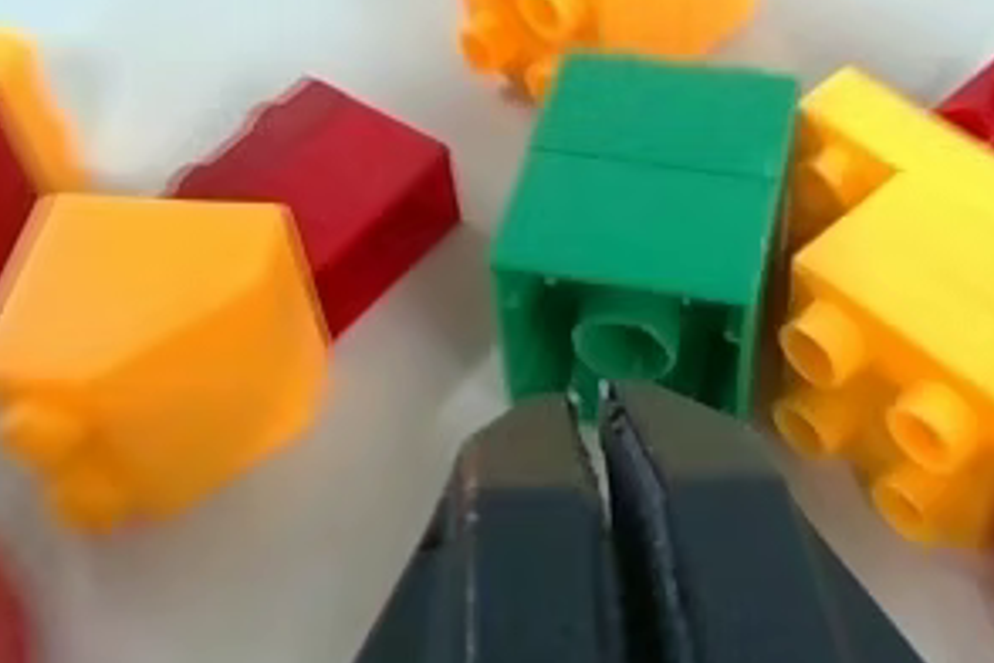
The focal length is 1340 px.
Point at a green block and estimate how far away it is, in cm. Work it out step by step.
Pixel: (644, 228)
Endpoints: (505, 217), (772, 260)
Size in pixels = sqrt((772 - 505)**2 + (260 - 217)**2) = 270 px
True size ~ 3.0 cm
Distance from the camera = focal length * true size / size in pixels = 1340 * 3.0 / 270 = 14.9 cm
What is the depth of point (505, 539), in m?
0.071
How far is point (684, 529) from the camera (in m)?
0.071
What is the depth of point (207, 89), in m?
0.210
